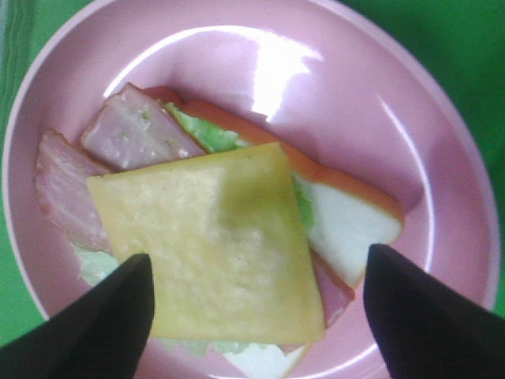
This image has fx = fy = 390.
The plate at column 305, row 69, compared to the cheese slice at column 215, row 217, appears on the right side in the image.
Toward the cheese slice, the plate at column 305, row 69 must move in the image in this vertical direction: down.
